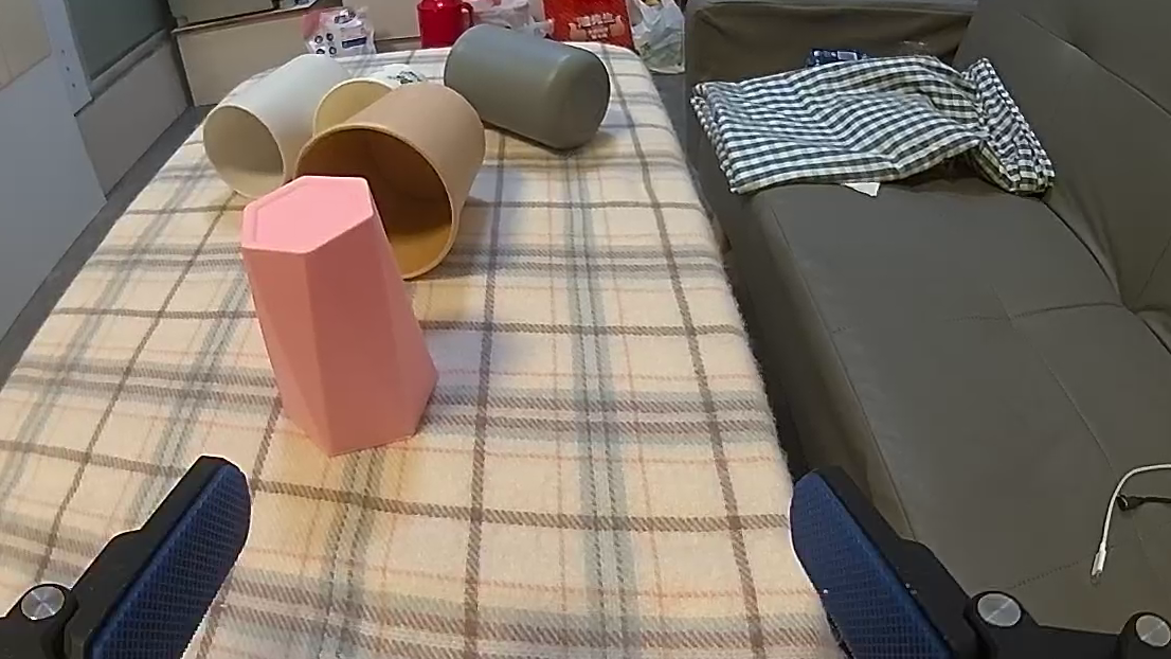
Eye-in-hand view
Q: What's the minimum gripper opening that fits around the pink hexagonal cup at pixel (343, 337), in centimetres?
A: About 5.5 cm
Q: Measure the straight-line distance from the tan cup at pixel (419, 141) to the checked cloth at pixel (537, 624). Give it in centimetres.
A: About 21.1 cm
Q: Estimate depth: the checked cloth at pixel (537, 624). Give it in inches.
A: About 7.5 in
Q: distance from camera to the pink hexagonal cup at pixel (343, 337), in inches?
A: About 8.7 in
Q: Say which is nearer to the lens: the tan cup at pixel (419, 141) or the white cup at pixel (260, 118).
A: The tan cup
